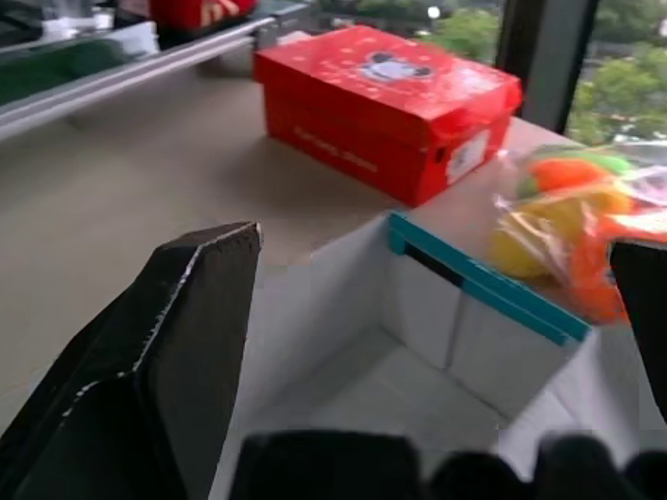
Give the true size of the red-orange box seen at 383,109 along its longest axis. ~252 mm
What's the distance from my viewpoint to the open shoebox seen at 419,352? ~338 mm
I'd like the distance from the camera to the red-orange box seen at 383,109. ~485 mm
